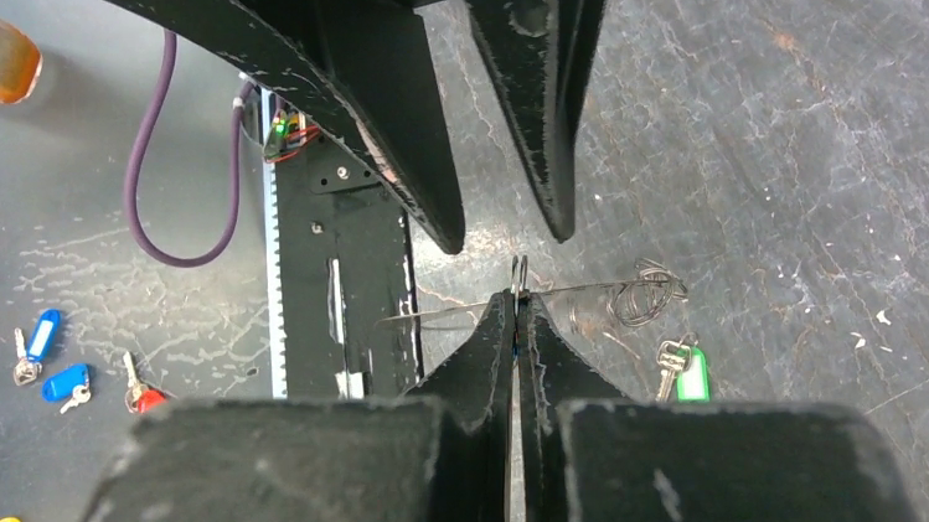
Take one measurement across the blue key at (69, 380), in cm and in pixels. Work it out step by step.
Real size ≈ 4.7 cm
Edges: (42, 396), (88, 371)
Apparent size = sqrt((88 - 42)^2 + (396 - 371)^2) = 52 px
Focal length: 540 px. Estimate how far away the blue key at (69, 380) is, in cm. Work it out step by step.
Depth = focal length * real size / apparent size = 540 * 4.7 / 52 = 48.8 cm
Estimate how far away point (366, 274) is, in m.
0.451
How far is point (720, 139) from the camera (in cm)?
43.1
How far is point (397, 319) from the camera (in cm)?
44.2
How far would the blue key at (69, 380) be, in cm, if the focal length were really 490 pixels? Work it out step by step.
Depth = focal length * real size / apparent size = 490 * 4.7 / 52 = 44.3 cm
